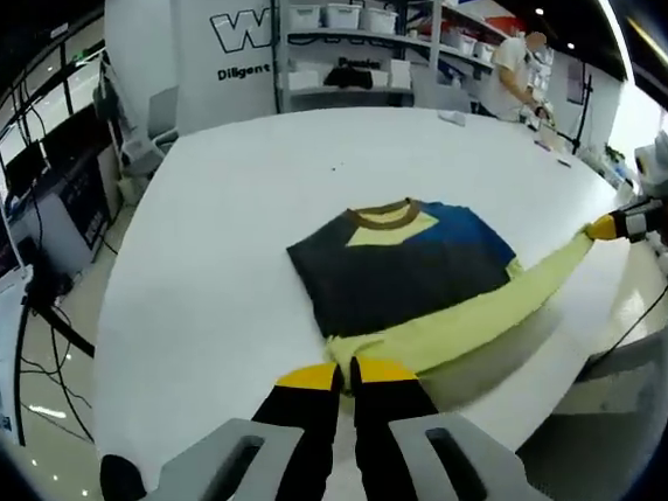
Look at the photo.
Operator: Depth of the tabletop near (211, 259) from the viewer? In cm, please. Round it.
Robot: About 34 cm
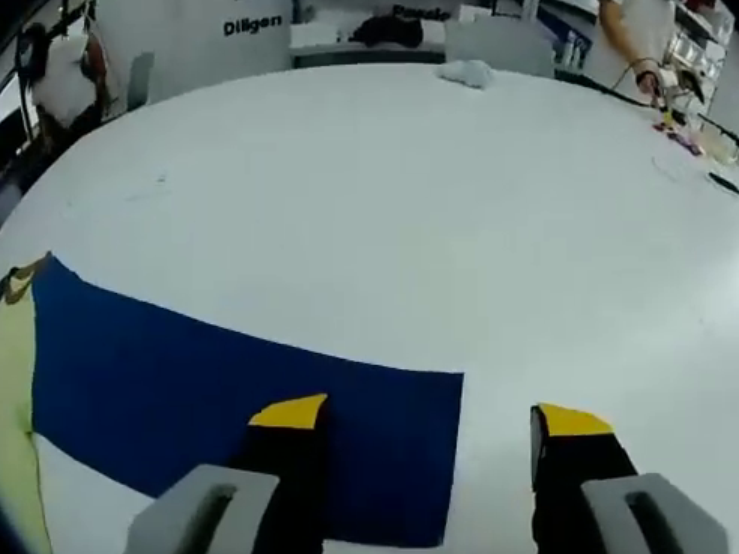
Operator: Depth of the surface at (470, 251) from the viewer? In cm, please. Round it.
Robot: About 22 cm
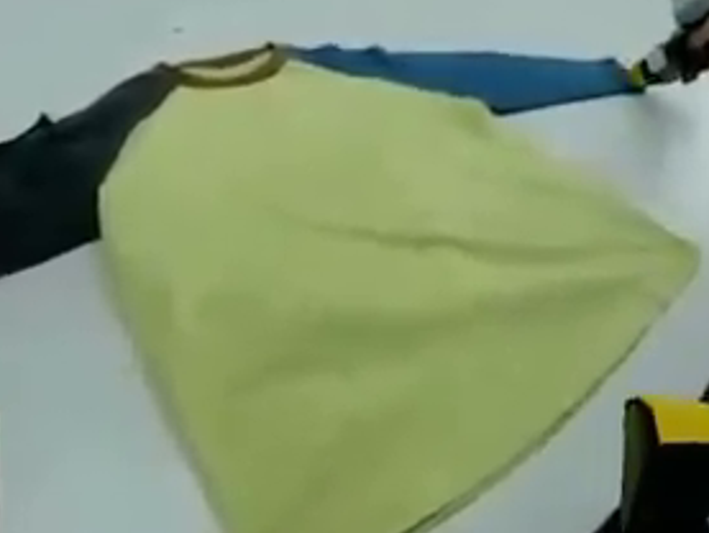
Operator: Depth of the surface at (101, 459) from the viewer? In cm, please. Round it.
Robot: About 21 cm
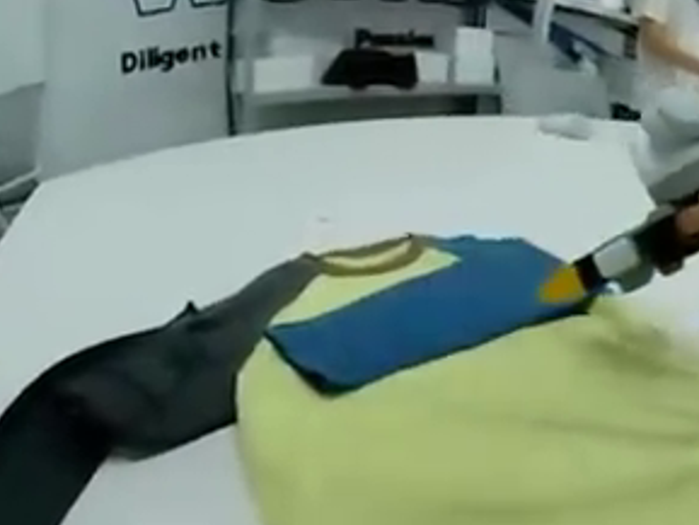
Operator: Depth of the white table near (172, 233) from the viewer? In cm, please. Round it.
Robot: About 62 cm
